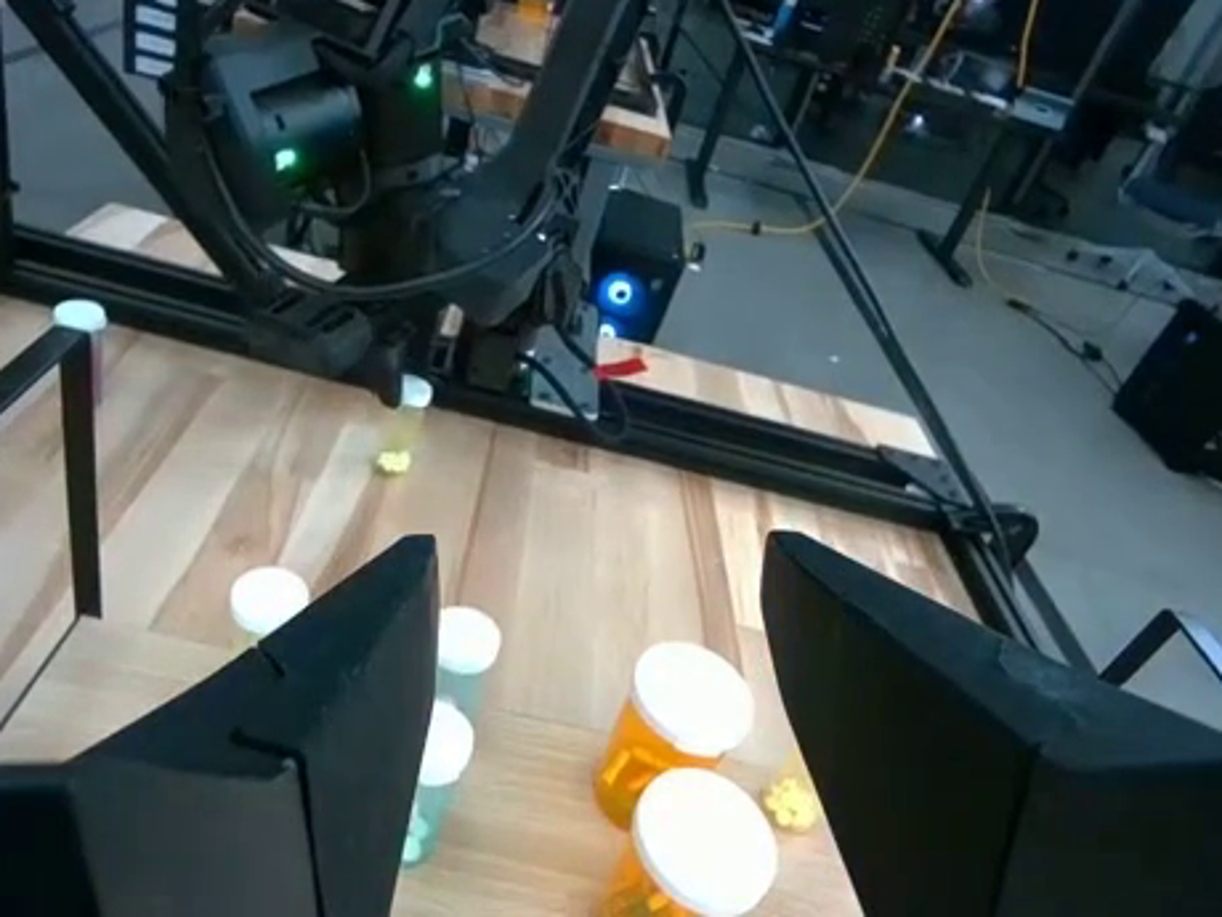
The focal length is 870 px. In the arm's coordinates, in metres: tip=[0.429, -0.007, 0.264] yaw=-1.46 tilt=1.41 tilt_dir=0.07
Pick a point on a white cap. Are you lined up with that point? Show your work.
White cap: at (694, 703)
Going straight down, the gripper lands: below the picture
Offset right in the picture: about 0.087 m
Offset up in the picture: about 0.132 m
Picture right, in the arm's axes = (cos(yaw), sin(yaw)) = (cos(-1.46), sin(-1.46)) = (0.111, -0.994)
Picture up, in the arm's axes = (-sin(yaw), cos(yaw)) = (0.994, 0.111)
Move = offset right * picture right + offset up * picture up = 0.087 * (0.111, -0.994) + 0.132 * (0.994, 0.111) = (0.141, -0.072) m
Target = tip + move = (0.429, -0.007) + (0.141, -0.072) = (0.570, -0.079) m
Length of the move = sqrt(0.141^2 + (-0.072)^2) = 0.158 m
Lined up (within 0.02 m)? 0.158 >= 0.02, so no
